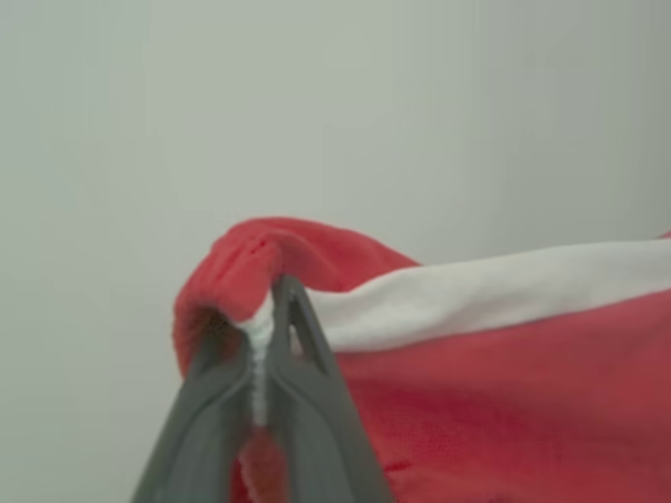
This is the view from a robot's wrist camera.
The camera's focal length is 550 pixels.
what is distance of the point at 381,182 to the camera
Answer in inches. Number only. 19.0
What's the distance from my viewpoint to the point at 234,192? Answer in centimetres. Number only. 38.4
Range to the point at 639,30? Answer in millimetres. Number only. 735
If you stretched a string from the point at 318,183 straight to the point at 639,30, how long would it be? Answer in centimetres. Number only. 54.8
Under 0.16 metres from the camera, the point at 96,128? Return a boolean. False
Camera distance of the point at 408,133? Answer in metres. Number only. 0.531
